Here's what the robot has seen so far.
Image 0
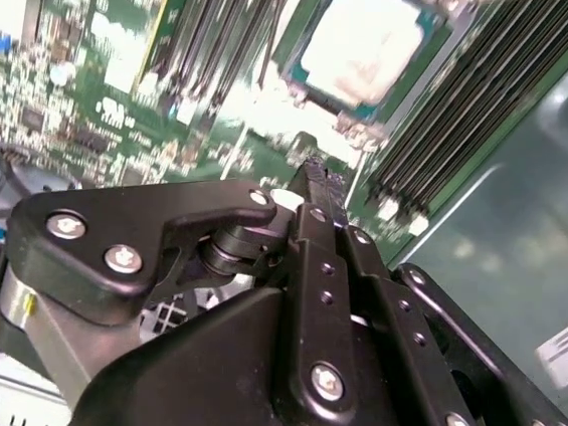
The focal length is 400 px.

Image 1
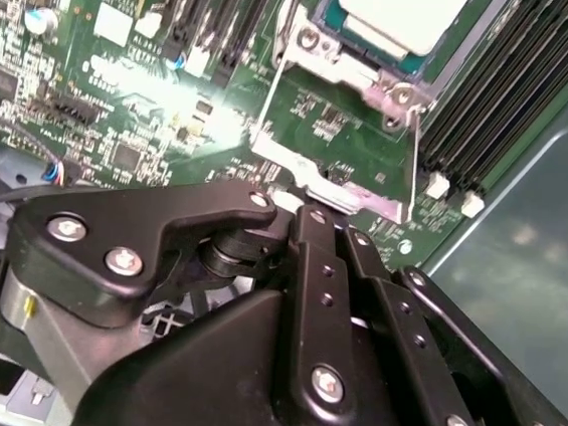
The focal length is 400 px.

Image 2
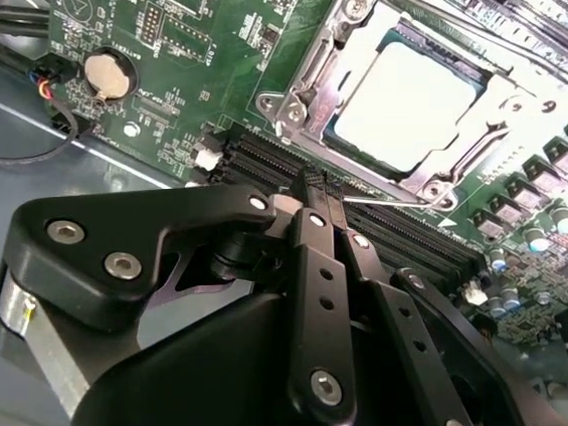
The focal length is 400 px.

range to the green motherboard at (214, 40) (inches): 6.2
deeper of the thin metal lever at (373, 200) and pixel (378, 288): thin metal lever at (373, 200)
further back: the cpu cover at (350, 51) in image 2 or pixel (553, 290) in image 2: pixel (553, 290) in image 2
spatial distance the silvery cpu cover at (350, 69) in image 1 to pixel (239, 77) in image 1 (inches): 1.8
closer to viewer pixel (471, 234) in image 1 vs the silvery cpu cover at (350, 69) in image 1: silvery cpu cover at (350, 69) in image 1
